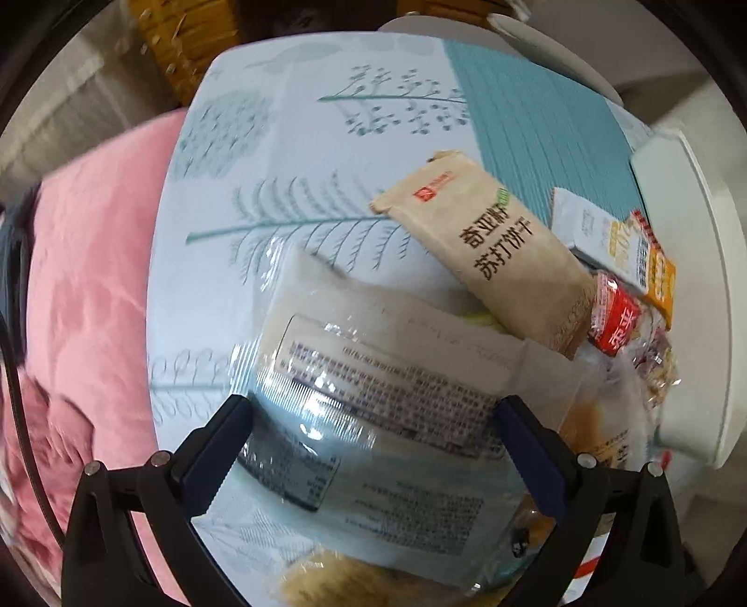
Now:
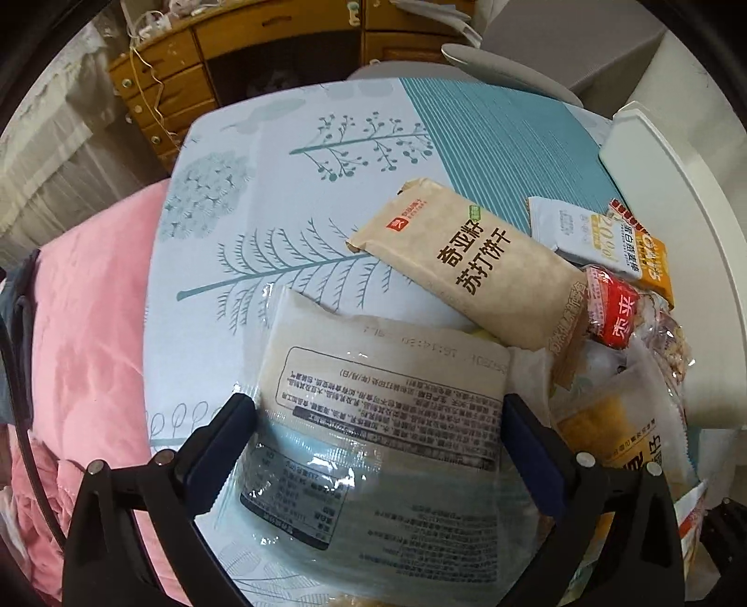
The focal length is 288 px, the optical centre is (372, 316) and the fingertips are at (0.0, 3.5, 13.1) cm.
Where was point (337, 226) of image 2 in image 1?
[362, 184]
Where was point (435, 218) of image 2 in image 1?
[463, 194]
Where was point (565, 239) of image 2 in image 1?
[583, 239]
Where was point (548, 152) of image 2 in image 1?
[581, 146]
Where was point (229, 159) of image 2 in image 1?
[252, 99]
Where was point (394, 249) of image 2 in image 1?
[417, 219]
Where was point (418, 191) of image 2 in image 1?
[449, 163]
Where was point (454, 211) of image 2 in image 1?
[483, 191]
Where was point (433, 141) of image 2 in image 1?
[469, 111]
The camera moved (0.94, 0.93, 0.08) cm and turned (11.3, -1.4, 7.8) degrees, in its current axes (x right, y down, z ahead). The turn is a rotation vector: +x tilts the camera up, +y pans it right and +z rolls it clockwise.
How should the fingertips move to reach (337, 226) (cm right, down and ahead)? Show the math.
Same point in image 1: (362, 184)
Lens distortion: too large to triangulate
Depth by eye ≈ 15.3 cm
Right of the camera ≈ -1.9 cm
Down from the camera ≈ -5.0 cm
Offset = (right, down, depth) − fingertips = (-1.9, -5.0, 15.3) − (0.0, 3.5, 13.1) = (-1.9, -8.5, 2.2) cm
Between the fingers? no
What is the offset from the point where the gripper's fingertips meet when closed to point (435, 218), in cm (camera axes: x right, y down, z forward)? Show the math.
Same point in image 1: (463, 194)
Lens distortion: too large to triangulate
Depth by eye ≈ 13.6 cm
Right of the camera ≈ 3.2 cm
Down from the camera ≈ -4.9 cm
Offset = (right, down, depth) − fingertips = (3.2, -4.9, 13.6) − (0.0, 3.5, 13.1) = (3.2, -8.4, 0.5) cm
Between the fingers? no
